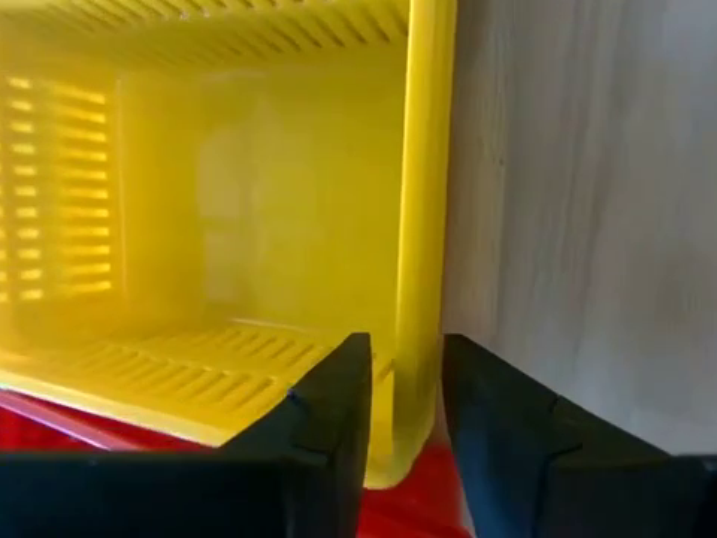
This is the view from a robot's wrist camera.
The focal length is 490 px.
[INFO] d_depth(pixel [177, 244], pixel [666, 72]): 7.3 cm
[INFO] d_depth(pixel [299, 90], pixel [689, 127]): 4.3 cm
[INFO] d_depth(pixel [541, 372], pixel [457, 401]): 10.4 cm
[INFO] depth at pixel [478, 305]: 20.0 cm
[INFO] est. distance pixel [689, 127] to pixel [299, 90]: 14.9 cm
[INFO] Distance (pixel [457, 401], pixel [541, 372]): 11.9 cm
